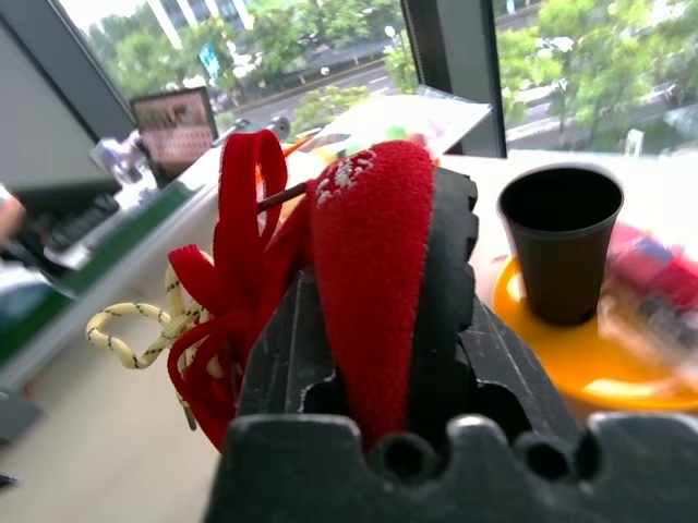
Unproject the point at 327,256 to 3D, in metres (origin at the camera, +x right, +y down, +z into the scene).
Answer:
(-0.003, -0.001, 0.068)

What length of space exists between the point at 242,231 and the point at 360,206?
0.155 feet

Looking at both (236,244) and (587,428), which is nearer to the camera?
(587,428)

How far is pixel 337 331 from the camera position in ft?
0.210

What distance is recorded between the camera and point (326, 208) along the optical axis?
71 millimetres

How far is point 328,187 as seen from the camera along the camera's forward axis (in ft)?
0.243

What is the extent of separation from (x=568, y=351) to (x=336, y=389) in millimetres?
302

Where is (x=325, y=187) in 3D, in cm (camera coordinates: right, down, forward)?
(-0.3, -1.3, 7.5)

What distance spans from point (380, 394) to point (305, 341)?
1.4 cm

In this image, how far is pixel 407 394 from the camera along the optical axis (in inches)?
2.49

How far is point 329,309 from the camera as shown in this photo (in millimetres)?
66

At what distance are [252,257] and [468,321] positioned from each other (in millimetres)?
57

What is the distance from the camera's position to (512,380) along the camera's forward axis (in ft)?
0.206

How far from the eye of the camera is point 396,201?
0.216 feet

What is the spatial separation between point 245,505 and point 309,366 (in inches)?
0.74

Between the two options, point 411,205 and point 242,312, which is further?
point 242,312

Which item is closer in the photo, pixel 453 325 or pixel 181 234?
pixel 453 325

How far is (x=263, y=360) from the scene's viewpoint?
66 millimetres

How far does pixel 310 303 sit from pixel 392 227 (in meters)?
0.019

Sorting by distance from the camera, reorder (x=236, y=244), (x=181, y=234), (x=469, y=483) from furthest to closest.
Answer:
(x=181, y=234)
(x=236, y=244)
(x=469, y=483)

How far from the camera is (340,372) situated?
6.2 centimetres

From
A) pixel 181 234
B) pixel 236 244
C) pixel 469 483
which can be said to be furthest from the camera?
pixel 181 234

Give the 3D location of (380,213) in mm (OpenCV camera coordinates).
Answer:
(5, -7, 65)
